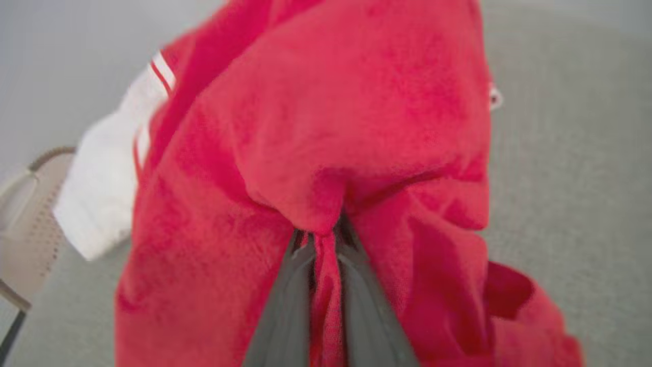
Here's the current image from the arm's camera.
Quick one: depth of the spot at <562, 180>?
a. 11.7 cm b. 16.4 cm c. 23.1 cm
b

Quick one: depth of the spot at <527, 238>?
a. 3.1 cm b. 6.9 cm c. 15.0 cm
c

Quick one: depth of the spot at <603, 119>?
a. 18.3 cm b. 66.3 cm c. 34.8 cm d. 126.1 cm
a

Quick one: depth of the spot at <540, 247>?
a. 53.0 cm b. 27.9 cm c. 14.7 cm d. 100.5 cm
c

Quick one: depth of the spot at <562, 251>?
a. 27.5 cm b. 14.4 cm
b

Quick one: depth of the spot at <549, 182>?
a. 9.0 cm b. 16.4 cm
b

